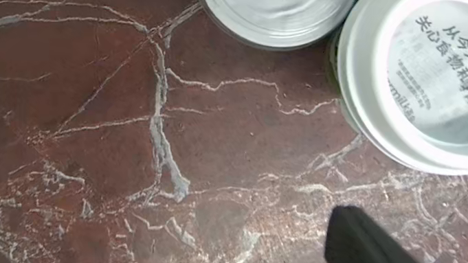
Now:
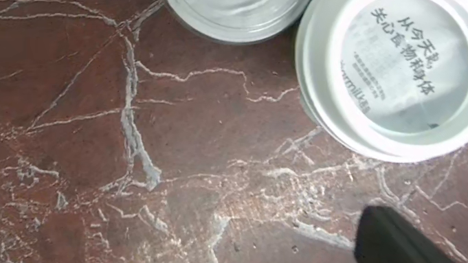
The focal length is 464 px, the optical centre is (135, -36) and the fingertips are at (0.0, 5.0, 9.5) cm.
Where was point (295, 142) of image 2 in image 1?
[328, 157]
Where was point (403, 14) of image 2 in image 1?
[448, 22]
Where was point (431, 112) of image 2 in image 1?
out of view
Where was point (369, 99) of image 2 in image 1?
[414, 108]
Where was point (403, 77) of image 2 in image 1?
[449, 87]
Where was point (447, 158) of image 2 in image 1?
out of view
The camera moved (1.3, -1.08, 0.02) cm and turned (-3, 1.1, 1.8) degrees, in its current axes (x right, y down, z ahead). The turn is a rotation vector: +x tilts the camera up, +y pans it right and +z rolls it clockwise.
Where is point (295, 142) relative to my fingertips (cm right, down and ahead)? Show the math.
Match in image 1: (328, 157)
Lens distortion: small
Corrected for the turn = (328, 157) rotated by (3, -1.1, -1.8) degrees = (319, 122)
Disparity in x = 319 - 295 = 24 px
Pixels from centre = 319 - 135 = 184 px
Depth = (focal length * move right - pixels from centre * move ahead) / disparity = (464 * 1.3 - 184 * 0.02) / 24 = (603.2 - 3.68) / 24 = 599.52 / 24 = 25.0 cm
Right of the camera: about 8.6 cm
Down from the camera: about 9.0 cm
From the fingertips = (right, down, depth) - fingertips = (8.6, 9.0, 25.0) - (0.0, 5.0, 9.5) = (8.6, 4.0, 15.5) cm
Would closing now pinch that exact spot? no
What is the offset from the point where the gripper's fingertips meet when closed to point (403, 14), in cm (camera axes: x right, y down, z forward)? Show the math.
Match in image 1: (448, 22)
Lens distortion: small
Corrected for the turn = (448, 22) rotated by (3, -1.1, -1.8) degrees = (435, -13)
Disparity in x = 435 - 403 = 32 px
Pixels from centre = 435 - 135 = 300 px
Depth = (focal length * move right - pixels from centre * move ahead) / disparity = (464 * 1.3 - 300 * 0.02) / 32 = (603.2 - 6) / 32 = 597.2 / 32 = 18.7 cm
Right of the camera = (x - centre x) * depth / focal length = (403 - 135) * 18.7 / 464 = 10.8 cm
Down from the camera = (y - centre y) * depth / focal length = (14 - (-36)) * 18.7 / 464 = 2.0 cm
From the fingertips = (right, down, depth) - fingertips = (10.8, 2.0, 18.7) - (0.0, 5.0, 9.5) = (10.8, -3.0, 9.2) cm
Would closing now pinch that exact spot? no
